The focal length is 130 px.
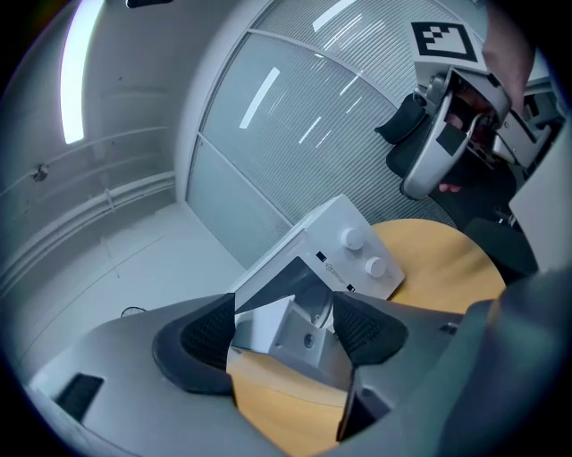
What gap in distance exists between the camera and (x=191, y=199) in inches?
66.10

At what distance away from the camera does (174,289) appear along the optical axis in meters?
1.253

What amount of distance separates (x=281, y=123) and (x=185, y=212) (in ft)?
6.364

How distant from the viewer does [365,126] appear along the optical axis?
0.615 meters

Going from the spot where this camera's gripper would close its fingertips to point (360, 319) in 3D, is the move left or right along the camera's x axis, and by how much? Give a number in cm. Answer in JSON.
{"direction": "right", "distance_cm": 3.1}

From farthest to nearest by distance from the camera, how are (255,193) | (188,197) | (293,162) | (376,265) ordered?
(188,197)
(255,193)
(293,162)
(376,265)

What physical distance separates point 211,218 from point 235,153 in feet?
3.095

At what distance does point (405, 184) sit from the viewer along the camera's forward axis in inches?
5.18

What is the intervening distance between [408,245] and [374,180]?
58.0 cm

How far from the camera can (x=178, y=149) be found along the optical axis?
1.356 metres

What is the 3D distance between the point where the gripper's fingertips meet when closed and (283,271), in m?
0.161

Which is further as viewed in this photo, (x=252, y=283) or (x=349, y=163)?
(x=349, y=163)

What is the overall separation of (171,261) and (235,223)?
3.396 ft

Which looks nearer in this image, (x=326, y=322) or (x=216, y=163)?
(x=326, y=322)

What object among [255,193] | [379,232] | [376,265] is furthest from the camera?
[255,193]

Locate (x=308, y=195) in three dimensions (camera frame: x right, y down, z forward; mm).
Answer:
(162, -229, 974)

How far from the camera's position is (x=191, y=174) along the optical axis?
1.454 metres

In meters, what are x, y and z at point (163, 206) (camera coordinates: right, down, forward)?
(-1.980, -0.325, 1.707)

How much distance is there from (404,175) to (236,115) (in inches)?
48.94

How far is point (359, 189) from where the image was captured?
2.631 feet

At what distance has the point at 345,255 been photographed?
8.95 inches

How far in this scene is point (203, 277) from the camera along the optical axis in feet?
4.936

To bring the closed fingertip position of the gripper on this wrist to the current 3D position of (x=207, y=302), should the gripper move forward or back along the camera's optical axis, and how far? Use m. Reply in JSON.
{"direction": "back", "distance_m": 0.048}

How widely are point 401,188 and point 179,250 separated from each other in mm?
2143

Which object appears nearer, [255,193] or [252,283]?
[252,283]

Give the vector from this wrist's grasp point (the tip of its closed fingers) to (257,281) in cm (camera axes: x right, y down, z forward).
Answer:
(-6.6, 5.8, 14.9)

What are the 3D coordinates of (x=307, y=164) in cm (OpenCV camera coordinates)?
(13.9, -43.0, 87.7)
